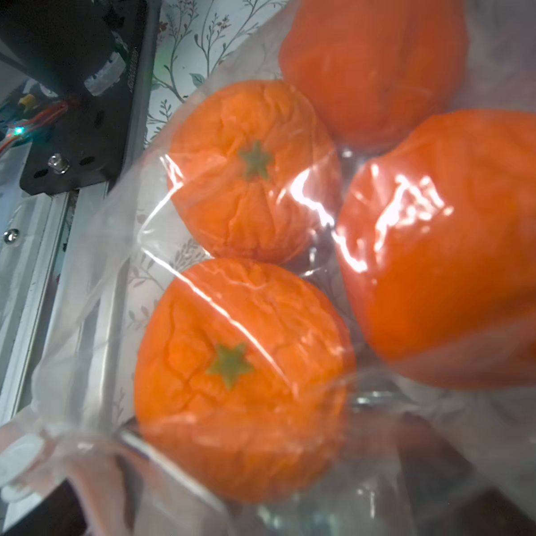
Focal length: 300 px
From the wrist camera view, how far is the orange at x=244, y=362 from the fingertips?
1.0 in
